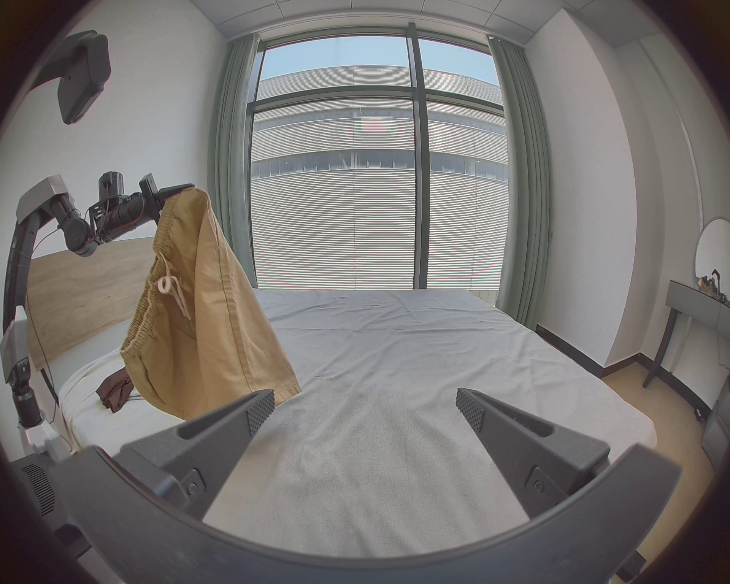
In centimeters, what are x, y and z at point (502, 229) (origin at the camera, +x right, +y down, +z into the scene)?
(112.2, -50.5, 136.2)

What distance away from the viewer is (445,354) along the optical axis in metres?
0.62

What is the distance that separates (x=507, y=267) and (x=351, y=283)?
4.149ft

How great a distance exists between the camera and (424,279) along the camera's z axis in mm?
1469

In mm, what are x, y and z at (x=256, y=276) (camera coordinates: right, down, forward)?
(-925, -132, 1552)

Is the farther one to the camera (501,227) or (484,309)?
(501,227)

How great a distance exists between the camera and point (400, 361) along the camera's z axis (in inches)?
23.62

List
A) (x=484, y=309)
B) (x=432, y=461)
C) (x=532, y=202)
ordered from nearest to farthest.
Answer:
(x=432, y=461) → (x=484, y=309) → (x=532, y=202)

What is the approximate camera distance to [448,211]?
136.9 cm

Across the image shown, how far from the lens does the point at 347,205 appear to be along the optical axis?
145.8 cm

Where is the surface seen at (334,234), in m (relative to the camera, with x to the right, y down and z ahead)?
(-0.239, -0.449, 1.506)

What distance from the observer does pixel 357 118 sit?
50.52 inches

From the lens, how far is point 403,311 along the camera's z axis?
1.02m

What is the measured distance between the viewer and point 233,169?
1.19 m

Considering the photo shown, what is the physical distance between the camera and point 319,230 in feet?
4.91

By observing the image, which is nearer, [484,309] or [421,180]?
[484,309]

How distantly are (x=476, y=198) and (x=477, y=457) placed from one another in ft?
5.34

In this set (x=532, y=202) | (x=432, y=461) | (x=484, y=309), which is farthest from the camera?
(x=532, y=202)

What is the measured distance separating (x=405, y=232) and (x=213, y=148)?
1758 mm

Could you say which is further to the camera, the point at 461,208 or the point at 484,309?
the point at 461,208

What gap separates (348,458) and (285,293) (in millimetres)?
1240

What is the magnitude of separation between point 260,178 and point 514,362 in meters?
2.00

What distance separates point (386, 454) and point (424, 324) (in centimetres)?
61.2
